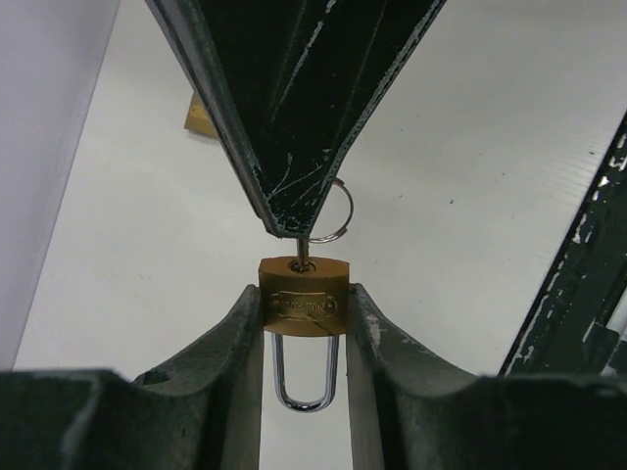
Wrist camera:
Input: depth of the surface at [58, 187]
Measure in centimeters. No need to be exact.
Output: 72 cm
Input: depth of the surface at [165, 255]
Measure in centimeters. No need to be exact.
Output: 58 cm
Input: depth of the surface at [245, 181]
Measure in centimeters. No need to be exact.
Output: 11 cm
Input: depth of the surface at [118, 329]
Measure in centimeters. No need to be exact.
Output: 63 cm
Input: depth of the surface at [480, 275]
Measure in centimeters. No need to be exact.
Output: 38 cm
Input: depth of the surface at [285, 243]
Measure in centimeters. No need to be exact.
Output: 49 cm
